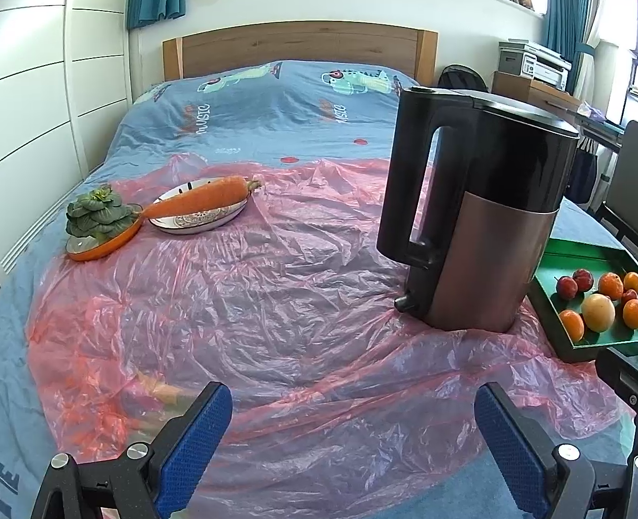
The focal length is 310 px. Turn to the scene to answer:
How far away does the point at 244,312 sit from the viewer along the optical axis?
330 millimetres

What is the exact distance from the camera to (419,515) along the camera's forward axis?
159mm

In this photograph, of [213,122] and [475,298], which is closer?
[475,298]

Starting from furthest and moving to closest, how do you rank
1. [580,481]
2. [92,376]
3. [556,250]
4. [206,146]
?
[206,146]
[556,250]
[92,376]
[580,481]

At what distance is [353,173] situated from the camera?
615 mm

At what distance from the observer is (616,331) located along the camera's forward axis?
27.4 centimetres

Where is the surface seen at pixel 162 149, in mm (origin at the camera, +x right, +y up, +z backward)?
(-538, 389, -930)

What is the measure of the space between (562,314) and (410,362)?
19.9 centimetres

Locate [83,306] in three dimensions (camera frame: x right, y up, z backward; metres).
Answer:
(-0.315, -0.049, -0.323)

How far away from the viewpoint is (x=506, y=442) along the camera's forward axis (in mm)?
72

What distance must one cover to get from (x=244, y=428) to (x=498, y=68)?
2.262 metres

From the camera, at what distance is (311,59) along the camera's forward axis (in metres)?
1.482

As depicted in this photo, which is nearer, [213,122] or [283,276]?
[283,276]

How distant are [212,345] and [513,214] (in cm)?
30.5

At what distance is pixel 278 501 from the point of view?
17.2 cm

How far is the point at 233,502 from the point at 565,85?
239.2cm

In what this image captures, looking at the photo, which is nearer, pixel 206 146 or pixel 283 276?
pixel 283 276

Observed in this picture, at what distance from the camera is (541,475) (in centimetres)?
4.9

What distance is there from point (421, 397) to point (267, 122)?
3.392ft

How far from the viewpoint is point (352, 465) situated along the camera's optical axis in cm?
19.5

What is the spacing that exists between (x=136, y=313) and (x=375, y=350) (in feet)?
0.916

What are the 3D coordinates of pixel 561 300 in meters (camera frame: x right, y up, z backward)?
(0.331, -0.046, -0.331)

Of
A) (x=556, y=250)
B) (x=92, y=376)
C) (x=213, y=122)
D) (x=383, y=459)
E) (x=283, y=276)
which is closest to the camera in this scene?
(x=383, y=459)
